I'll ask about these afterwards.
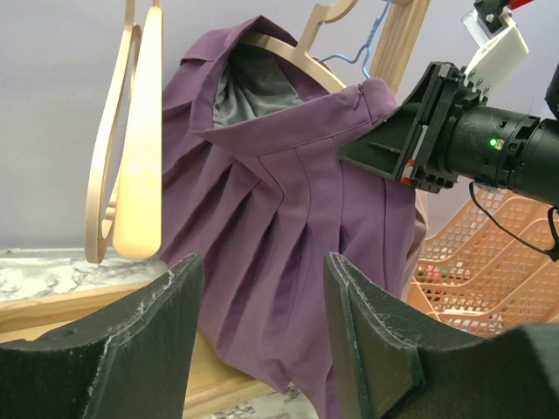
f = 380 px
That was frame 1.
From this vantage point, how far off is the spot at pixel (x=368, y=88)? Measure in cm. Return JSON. {"result_cm": 34.1}
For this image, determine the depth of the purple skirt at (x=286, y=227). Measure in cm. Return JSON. {"result_cm": 42.3}
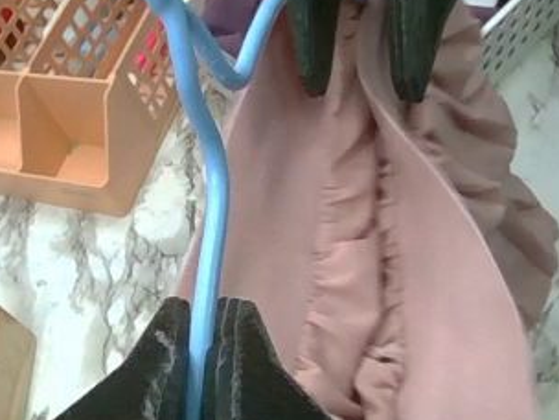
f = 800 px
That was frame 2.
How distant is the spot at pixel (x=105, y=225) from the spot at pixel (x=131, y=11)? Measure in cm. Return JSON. {"result_cm": 22.0}
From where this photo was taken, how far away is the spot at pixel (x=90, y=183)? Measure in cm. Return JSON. {"result_cm": 59.2}
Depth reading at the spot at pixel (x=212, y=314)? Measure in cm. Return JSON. {"result_cm": 13.2}
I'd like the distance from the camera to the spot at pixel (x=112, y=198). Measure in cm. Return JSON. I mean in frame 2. {"result_cm": 60.1}
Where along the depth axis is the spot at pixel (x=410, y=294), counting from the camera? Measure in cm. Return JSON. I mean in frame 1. {"result_cm": 76.4}
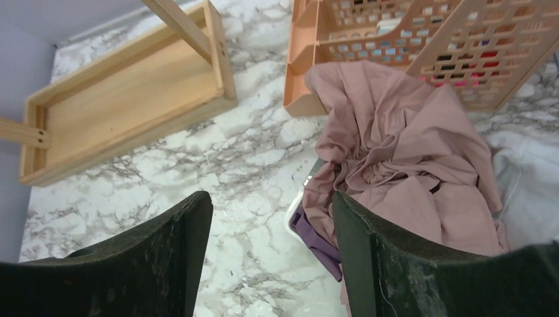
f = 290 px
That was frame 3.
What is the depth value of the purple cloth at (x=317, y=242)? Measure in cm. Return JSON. {"result_cm": 34.7}
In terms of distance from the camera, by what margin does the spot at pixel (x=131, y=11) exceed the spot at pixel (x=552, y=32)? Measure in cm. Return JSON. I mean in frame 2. {"result_cm": 10.9}
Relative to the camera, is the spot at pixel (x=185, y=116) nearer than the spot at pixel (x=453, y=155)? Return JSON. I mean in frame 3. {"result": false}
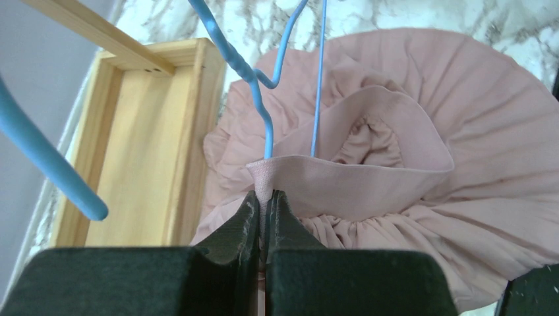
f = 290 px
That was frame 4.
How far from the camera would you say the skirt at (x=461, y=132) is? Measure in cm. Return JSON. {"result_cm": 29.2}
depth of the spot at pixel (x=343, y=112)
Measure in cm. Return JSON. {"result_cm": 29.1}
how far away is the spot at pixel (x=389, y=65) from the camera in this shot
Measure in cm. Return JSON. {"result_cm": 33.9}
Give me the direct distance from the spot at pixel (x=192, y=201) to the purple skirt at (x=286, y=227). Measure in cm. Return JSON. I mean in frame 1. {"result_cm": 14.8}
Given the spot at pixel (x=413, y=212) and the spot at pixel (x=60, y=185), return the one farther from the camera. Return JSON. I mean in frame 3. {"result": "spot at pixel (x=60, y=185)"}
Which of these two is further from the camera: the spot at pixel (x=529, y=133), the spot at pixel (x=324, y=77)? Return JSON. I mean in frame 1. {"result": "spot at pixel (x=324, y=77)"}
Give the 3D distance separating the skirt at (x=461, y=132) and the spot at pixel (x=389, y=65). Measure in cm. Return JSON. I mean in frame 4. {"result_cm": 11.2}
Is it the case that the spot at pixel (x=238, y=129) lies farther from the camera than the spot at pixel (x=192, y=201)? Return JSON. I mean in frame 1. {"result": false}
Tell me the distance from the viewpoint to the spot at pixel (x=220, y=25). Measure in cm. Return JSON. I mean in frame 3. {"result_cm": 60.5}
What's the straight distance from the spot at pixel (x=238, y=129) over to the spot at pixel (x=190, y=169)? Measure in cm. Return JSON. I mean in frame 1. {"result_cm": 15.5}
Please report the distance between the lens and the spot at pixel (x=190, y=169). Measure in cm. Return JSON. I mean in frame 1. {"result_cm": 51.3}
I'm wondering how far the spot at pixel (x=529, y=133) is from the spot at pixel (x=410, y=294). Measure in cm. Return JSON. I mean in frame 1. {"result_cm": 56.4}
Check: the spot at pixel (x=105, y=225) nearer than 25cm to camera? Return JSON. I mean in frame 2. {"result": false}
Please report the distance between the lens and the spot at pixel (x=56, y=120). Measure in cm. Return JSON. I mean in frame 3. {"result_cm": 74.4}
